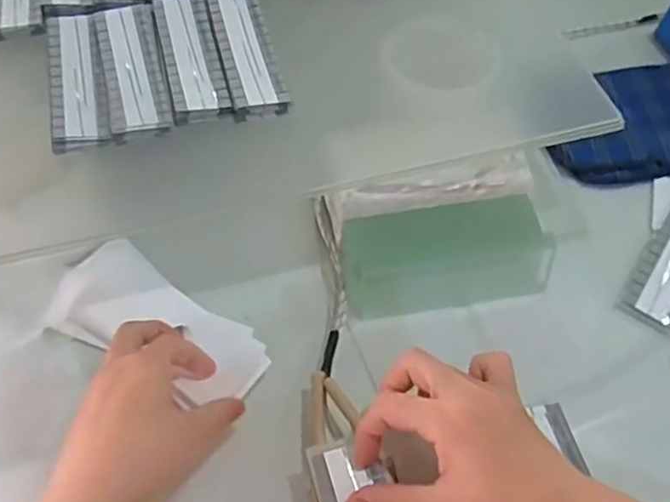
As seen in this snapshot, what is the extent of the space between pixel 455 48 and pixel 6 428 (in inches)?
15.93

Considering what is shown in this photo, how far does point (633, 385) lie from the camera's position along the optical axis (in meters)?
0.502

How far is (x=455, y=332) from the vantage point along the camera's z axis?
1.660 feet

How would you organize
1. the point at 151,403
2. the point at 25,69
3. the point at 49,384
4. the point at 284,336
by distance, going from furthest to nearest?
the point at 25,69 → the point at 284,336 → the point at 49,384 → the point at 151,403

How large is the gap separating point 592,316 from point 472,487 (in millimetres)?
212

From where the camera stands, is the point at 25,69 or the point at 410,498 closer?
the point at 410,498

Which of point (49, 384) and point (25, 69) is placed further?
point (25, 69)

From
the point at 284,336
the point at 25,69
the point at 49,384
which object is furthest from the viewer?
the point at 25,69

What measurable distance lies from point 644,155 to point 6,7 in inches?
21.17

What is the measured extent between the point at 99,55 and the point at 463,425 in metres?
0.360

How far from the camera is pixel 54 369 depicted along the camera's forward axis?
17.76 inches

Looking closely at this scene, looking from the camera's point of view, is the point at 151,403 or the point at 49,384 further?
the point at 49,384

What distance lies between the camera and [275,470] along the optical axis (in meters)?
0.452

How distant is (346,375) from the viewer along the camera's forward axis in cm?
48.1

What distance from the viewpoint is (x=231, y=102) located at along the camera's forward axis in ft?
1.534

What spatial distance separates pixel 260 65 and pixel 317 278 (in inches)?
6.44

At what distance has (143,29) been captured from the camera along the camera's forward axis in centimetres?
50.7

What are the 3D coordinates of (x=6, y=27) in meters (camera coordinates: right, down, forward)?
(-0.254, -0.173, 0.502)

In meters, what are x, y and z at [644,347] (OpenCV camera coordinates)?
(0.216, 0.067, 0.505)

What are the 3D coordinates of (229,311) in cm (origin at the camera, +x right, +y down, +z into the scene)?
(-7.9, 4.5, 51.1)

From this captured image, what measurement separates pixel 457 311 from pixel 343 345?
0.293ft

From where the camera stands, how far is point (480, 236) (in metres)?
0.510

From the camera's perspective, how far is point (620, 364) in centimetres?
50.9
